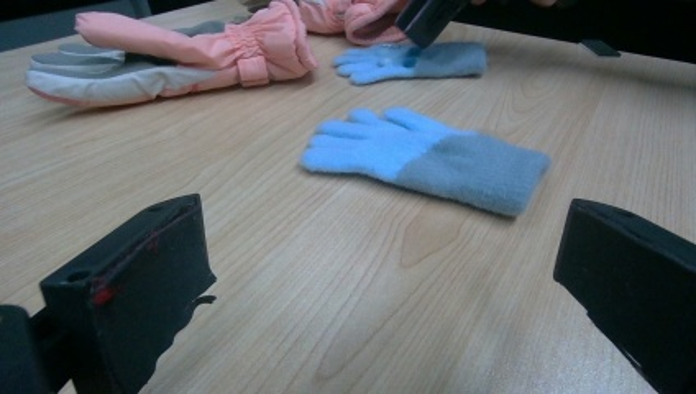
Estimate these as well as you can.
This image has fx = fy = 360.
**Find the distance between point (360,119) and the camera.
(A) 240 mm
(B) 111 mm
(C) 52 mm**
A

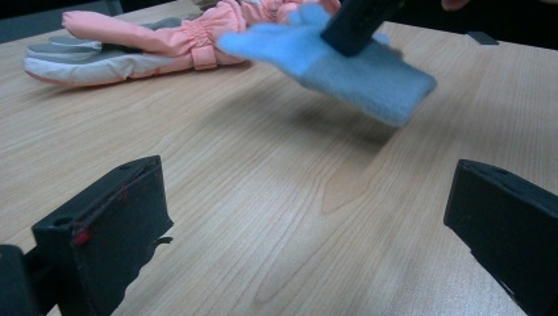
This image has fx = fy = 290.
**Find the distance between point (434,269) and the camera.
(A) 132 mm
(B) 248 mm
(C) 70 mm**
A

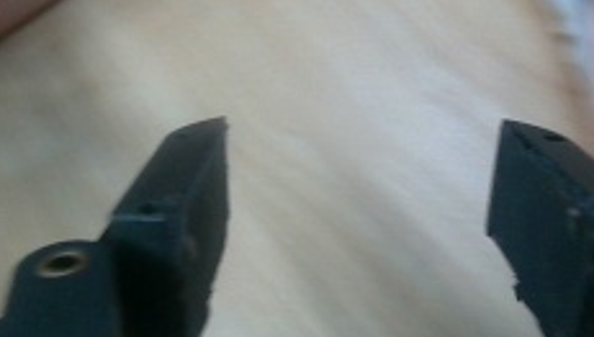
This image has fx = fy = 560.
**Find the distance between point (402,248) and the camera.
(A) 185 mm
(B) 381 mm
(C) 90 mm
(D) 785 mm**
A

